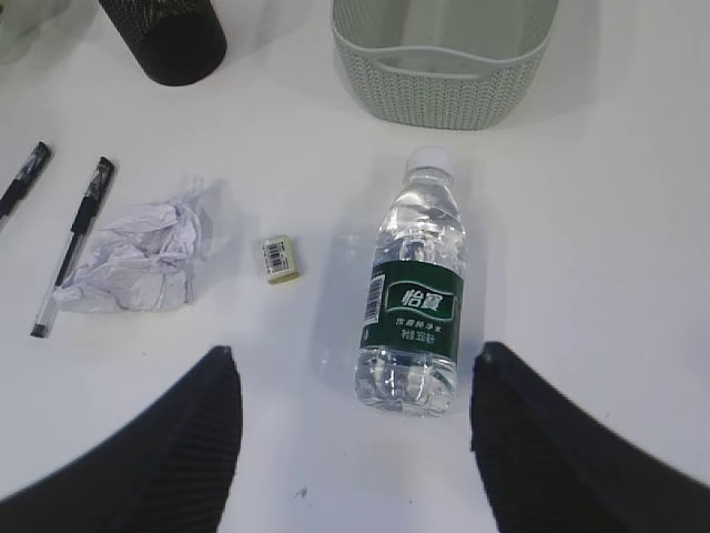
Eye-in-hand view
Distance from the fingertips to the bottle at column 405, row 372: 193 millimeters.
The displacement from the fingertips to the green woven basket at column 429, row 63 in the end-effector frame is 56 millimeters to the right, 34 millimeters up and 270 millimeters forward.
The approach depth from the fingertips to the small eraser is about 259 millimeters.
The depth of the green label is 315 millimeters.
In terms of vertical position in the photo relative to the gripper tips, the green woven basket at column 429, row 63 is further up.
